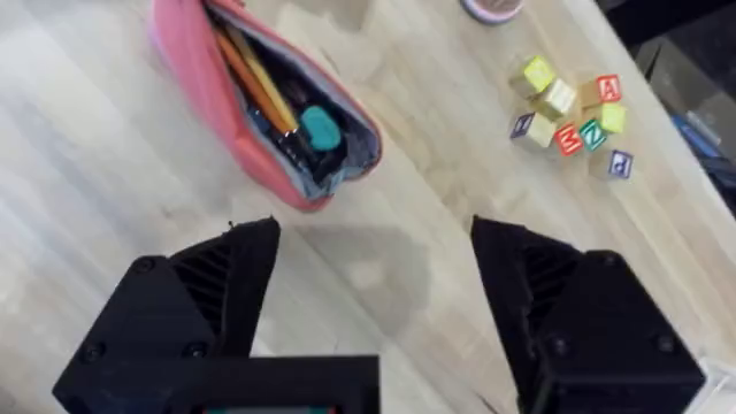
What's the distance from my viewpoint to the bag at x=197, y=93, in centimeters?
33.5 centimeters, roughly.

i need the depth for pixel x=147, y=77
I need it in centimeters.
Maybe 37.3 centimeters.

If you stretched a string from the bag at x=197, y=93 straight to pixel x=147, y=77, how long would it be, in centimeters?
It comes to 7.5 centimeters.

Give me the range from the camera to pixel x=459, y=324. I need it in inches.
Roughly 17.7 inches.

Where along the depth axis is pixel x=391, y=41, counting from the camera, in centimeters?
43.7 centimeters, roughly.

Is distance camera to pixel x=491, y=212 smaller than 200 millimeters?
No

